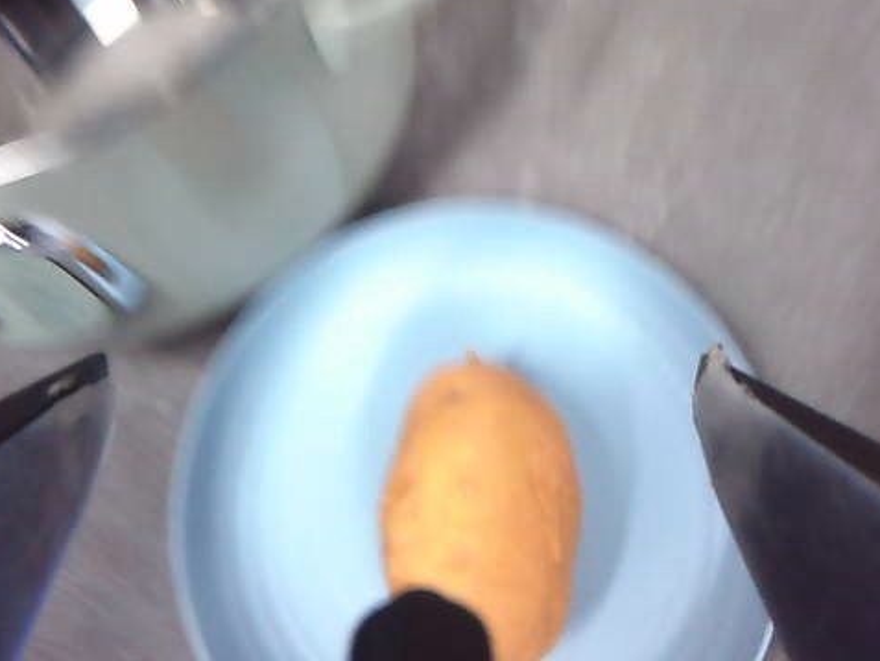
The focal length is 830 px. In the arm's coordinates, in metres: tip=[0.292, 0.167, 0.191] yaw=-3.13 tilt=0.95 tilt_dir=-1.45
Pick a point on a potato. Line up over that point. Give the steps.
Potato: pixel (480, 514)
Where the gripper would land: (463, 538)
Offset right in the picture ≈ 0.005 m
Offset up in the picture ≈ 0.007 m
Picture right, in the arm's axes = (cos(yaw), sin(yaw)) = (cos(-3.13), sin(-3.13)) = (-1.000, -0.012)
Picture up, in the arm's axes = (-sin(yaw), cos(yaw)) = (0.012, -1.000)
Move = offset right × picture right + offset up × picture up = 0.005 × (-1.000, -0.012) + 0.007 × (0.012, -1.000) = (-0.005, -0.007) m
Goal = tip + move = (0.292, 0.167) + (-0.005, -0.007) = (0.287, 0.160) m
Length of the move = √((-0.005)² + (-0.007)²) = 0.009 m
Lined up already (within 0.02 m)? 0.009 < 0.02, so yes
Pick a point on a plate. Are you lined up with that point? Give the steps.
Plate: pixel (296, 412)
Where the gripper would land: (463, 538)
Offset right in the picture ≈ -0.065 m
Offset up in the picture ≈ 0.057 m
Picture right, in the arm's axes = (cos(yaw), sin(yaw)) = (cos(-3.13), sin(-3.13)) = (-1.000, -0.012)
Picture up, in the arm's axes = (-sin(yaw), cos(yaw)) = (0.012, -1.000)
Move = offset right × picture right + offset up × picture up = -0.065 × (-1.000, -0.012) + 0.057 × (0.012, -1.000) = (0.066, -0.056) m
Goal = tip + move = (0.292, 0.167) + (0.066, -0.056) = (0.358, 0.111) m
Length of the move = √(0.066² + (-0.056)²) = 0.087 m
Lined up (within 0.02 m)? 0.087 ≥ 0.02, so no
